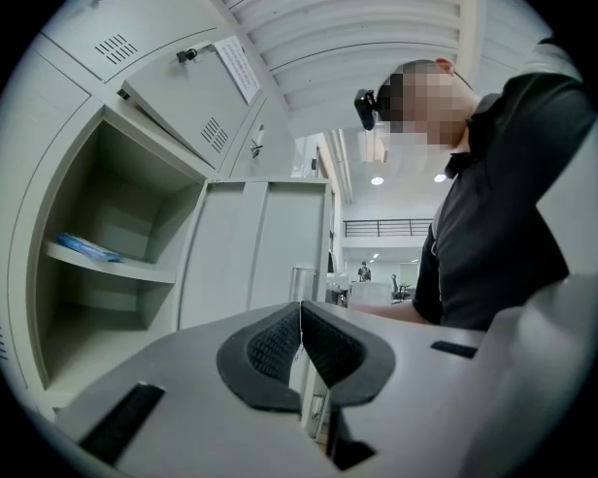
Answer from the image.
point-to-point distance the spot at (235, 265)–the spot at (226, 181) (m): 0.172
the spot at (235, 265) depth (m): 0.227
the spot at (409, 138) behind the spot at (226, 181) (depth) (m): 2.702
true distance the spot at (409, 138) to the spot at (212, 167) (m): 4.981
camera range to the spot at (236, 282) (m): 0.219
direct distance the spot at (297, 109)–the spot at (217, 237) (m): 1.854
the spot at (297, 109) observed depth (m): 1.340
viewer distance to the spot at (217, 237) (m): 0.245
